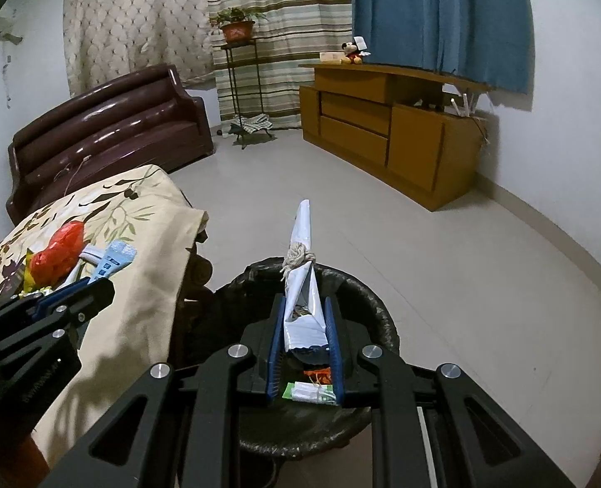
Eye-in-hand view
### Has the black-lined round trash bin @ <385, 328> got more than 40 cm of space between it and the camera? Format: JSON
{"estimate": false}

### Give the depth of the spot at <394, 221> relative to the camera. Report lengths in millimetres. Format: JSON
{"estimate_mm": 1171}

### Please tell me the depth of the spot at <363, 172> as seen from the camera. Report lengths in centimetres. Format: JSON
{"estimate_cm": 156.8}

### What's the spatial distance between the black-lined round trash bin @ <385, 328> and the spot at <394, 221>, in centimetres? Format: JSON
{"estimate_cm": 100.6}

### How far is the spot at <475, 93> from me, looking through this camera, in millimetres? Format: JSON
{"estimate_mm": 991}

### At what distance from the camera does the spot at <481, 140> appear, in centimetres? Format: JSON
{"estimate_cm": 106.8}

